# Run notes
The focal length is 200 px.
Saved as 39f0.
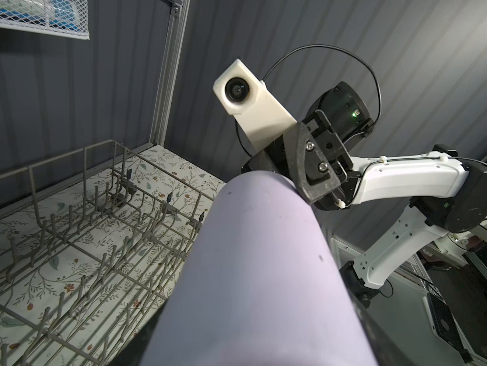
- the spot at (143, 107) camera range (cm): 72.0
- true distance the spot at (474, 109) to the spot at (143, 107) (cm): 99.7
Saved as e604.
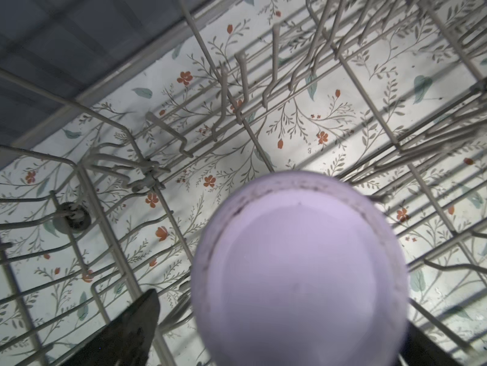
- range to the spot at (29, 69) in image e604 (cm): 25.7
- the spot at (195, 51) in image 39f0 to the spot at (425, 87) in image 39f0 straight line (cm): 69.2
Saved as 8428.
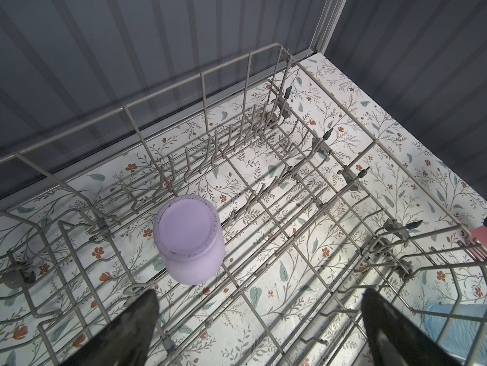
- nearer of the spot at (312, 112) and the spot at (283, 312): spot at (283, 312)
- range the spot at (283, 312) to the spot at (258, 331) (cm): 4.8
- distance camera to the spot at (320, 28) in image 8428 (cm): 60.0
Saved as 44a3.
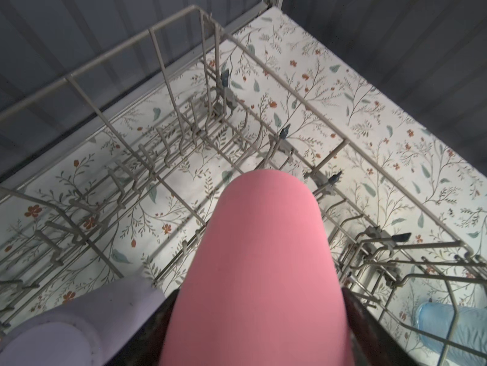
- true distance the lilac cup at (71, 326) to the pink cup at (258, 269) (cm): 13.5
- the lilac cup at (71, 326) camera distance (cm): 13.1
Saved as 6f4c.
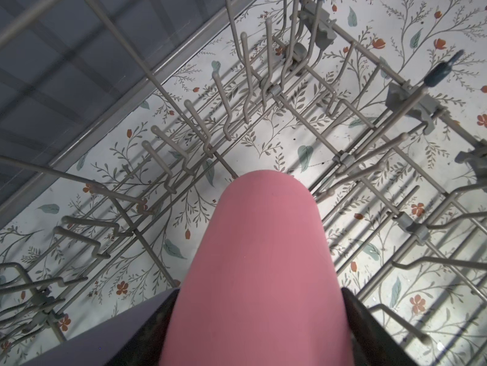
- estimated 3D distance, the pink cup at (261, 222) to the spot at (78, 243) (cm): 27.9
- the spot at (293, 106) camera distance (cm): 25.6
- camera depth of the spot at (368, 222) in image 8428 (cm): 40.5
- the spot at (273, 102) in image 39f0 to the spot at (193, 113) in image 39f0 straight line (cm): 64.4
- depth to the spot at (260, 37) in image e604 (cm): 24.8
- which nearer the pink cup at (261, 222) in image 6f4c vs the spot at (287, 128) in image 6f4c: pink cup at (261, 222) in image 6f4c
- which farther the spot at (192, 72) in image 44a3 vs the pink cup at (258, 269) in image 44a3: spot at (192, 72) in image 44a3
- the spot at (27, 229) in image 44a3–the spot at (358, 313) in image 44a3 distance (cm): 41.0
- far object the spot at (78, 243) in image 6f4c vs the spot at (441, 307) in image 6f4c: spot at (78, 243) in image 6f4c
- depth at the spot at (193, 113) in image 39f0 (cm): 77.5
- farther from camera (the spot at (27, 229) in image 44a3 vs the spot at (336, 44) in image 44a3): spot at (336, 44) in image 44a3
